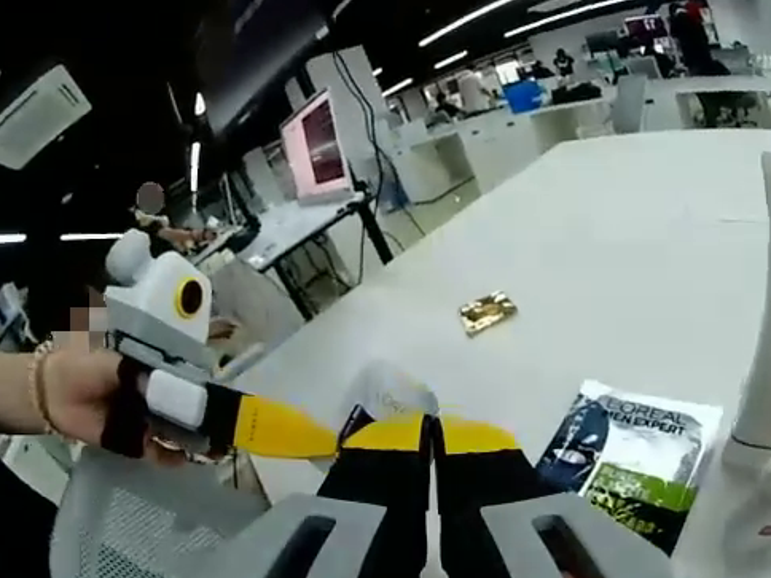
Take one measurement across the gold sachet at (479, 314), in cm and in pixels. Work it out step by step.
Physical size: about 6.4 cm
Opposite edges: (462, 323), (511, 299)
Apparent size = sqrt((511 - 462)^2 + (323 - 299)^2) = 55 px
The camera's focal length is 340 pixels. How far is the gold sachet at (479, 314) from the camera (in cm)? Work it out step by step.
Distance from the camera = focal length * physical size / apparent size = 340 * 6.4 / 55 = 39.6 cm
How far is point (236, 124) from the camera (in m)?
0.73
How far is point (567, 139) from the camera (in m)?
2.43
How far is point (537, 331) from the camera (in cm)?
32.8
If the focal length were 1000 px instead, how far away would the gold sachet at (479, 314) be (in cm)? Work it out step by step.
Distance from the camera = focal length * physical size / apparent size = 1000 * 6.4 / 55 = 116.4 cm
